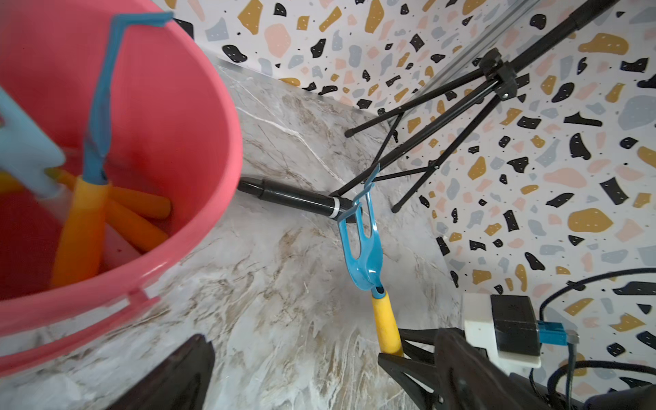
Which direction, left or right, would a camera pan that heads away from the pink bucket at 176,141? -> Right.
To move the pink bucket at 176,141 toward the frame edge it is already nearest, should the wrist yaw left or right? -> Right.
